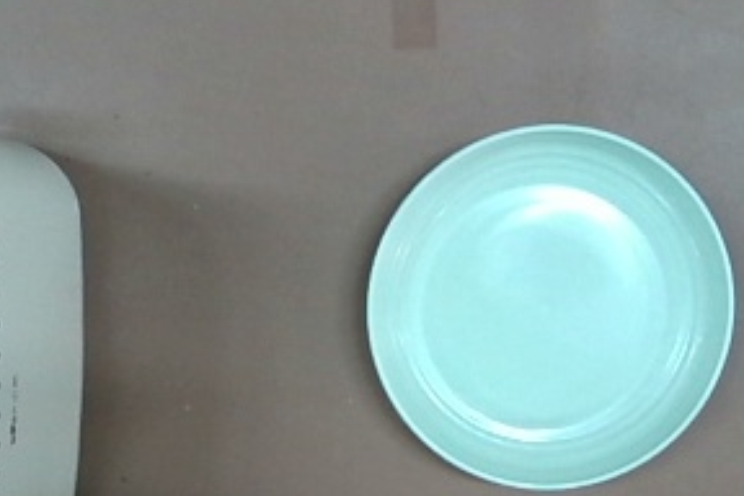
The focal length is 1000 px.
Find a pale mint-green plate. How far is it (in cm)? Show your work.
Location: (551, 275)
Opposite edges: (368, 306), (732, 306)
Size in the image = 732 − 368 = 364 px
Actual size ≈ 19.8 cm
Depth = focal length × actual size / size in the image = 1000 × 19.8 / 364 = 54.4 cm
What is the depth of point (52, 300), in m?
0.495
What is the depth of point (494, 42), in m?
0.547
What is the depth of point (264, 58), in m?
0.549
